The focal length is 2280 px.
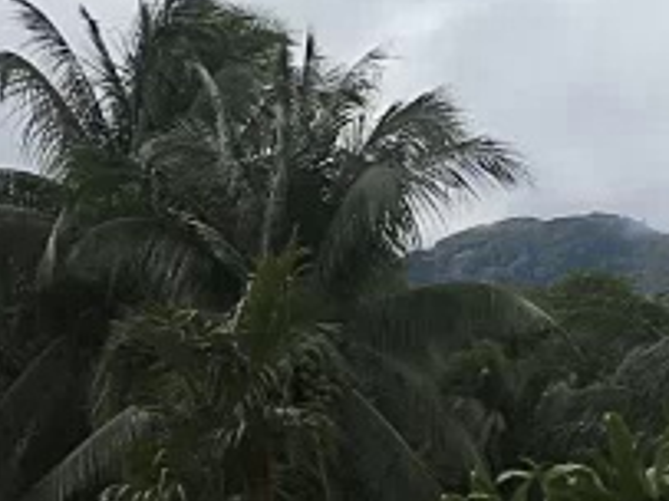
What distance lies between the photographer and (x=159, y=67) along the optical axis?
2472cm

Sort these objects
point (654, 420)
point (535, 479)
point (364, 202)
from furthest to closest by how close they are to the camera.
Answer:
point (654, 420) > point (364, 202) > point (535, 479)

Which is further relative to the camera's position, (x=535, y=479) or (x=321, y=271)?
(x=321, y=271)

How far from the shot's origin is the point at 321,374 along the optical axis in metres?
11.3

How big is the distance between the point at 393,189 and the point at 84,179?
9.78 ft

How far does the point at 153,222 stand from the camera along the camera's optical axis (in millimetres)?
21831

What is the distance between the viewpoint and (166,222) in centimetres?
2194

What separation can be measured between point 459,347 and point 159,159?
3.67 m

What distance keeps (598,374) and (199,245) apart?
52.5 ft

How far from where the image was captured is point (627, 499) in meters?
7.18

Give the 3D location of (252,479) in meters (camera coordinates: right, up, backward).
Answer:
(-0.34, -0.95, -9.54)

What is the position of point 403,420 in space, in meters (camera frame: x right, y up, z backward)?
(0.68, -1.67, -22.53)

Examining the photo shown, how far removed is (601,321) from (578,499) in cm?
3042

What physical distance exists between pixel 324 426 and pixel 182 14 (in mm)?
15396

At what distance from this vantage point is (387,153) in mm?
22517

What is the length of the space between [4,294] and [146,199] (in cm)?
220

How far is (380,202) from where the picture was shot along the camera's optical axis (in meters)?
21.5

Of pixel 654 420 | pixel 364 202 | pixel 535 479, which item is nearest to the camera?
pixel 535 479

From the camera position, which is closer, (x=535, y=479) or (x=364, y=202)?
(x=535, y=479)

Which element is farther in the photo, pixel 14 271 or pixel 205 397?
pixel 14 271

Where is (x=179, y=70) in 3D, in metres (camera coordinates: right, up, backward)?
(-1.66, 1.94, -24.85)

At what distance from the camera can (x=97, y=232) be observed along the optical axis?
2160cm

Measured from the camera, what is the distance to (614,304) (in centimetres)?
3881
